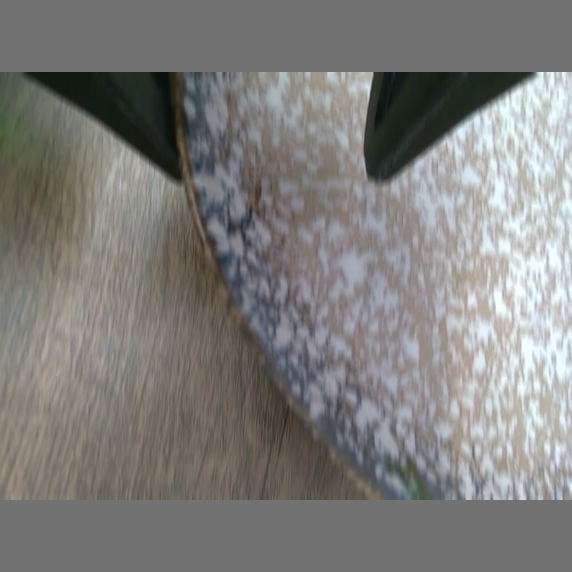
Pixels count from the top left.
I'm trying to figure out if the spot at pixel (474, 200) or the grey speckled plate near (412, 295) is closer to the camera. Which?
Checking the spot at pixel (474, 200) against the grey speckled plate near (412, 295), the one with less depth is the grey speckled plate near (412, 295).
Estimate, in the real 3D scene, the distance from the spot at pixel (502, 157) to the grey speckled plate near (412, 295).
In the real scene, the spot at pixel (502, 157) and the grey speckled plate near (412, 295) are separated by 86 mm, point to point.
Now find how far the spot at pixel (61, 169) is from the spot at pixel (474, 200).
A string stretched from the spot at pixel (474, 200) to the spot at pixel (61, 169) would measure 156 mm.
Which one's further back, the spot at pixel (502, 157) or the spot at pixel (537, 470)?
Out of the spot at pixel (502, 157) and the spot at pixel (537, 470), the one further from the camera is the spot at pixel (502, 157).
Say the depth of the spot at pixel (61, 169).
The spot at pixel (61, 169) sits 118 mm from the camera.
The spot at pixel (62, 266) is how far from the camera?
The range from the camera to the spot at pixel (62, 266) is 112 mm.
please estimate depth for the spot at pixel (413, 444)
The distance from the camera to the spot at pixel (413, 444) comes out to 100 mm.
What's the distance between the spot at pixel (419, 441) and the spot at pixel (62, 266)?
The distance from the spot at pixel (419, 441) to the spot at pixel (62, 266) is 124 mm.
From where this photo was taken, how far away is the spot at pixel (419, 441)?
From the viewpoint of this photo, the spot at pixel (419, 441) is 102 mm away.
